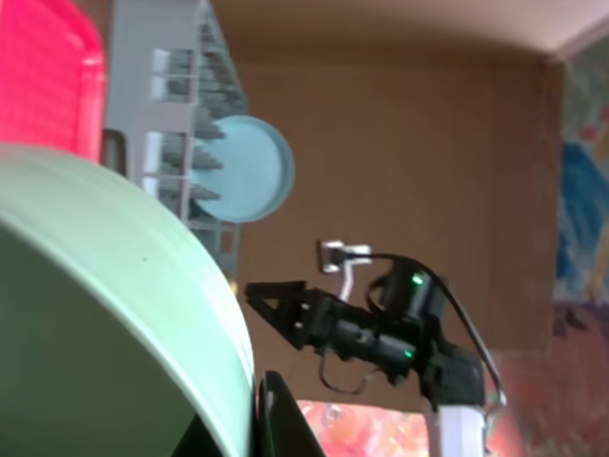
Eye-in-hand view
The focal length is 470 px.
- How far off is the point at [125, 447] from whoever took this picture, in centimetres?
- Roughly 12.2 cm
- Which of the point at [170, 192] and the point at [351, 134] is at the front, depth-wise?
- The point at [170, 192]
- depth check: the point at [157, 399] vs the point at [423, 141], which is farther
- The point at [423, 141]
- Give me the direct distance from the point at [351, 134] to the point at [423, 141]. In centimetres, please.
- Roughly 15.1 cm
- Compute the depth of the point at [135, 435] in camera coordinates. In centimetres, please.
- Roughly 12.0 cm
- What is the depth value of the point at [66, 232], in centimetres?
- Roughly 6.2 cm
